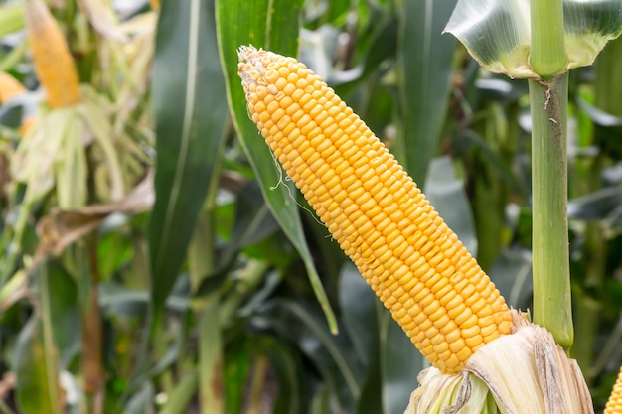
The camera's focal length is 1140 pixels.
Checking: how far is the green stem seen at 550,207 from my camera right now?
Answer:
21.6 in
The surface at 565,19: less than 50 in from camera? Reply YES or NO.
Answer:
YES
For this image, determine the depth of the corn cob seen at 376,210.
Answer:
21.5 in
